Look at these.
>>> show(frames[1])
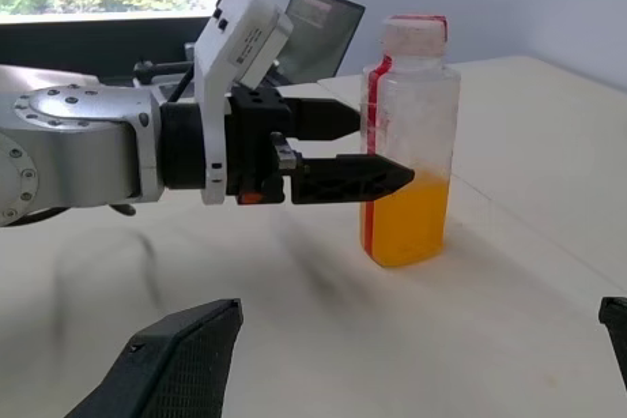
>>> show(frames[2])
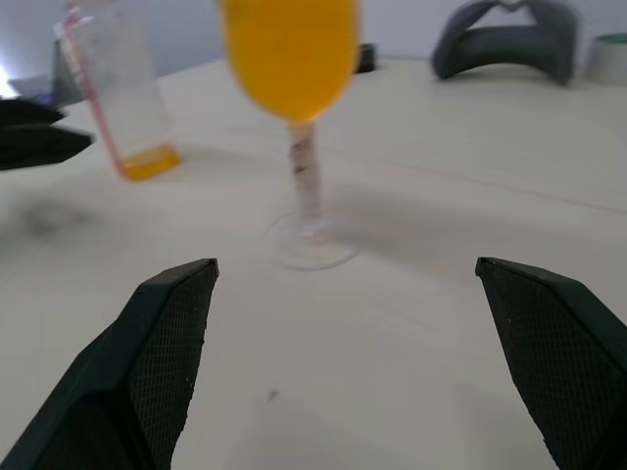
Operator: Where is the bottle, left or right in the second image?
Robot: left
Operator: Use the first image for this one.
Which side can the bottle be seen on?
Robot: right
